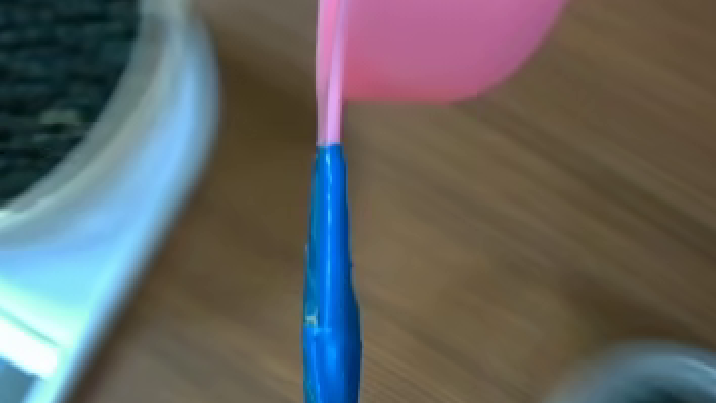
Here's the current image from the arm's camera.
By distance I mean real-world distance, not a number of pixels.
Q1. The point at column 551, row 73 to the point at column 565, row 331, how far?
A1. 11.9 centimeters

Q2. distance between the point at column 539, row 274 and the point at column 144, row 19?
A2. 19.9 centimeters

Q3. Is the point at column 539, row 274 nearer than 20 centimeters to the camera or not? Return a boolean.
A3. false

Q4. What's the camera depth reading for the point at column 144, row 19?
A4. 25.8 centimeters

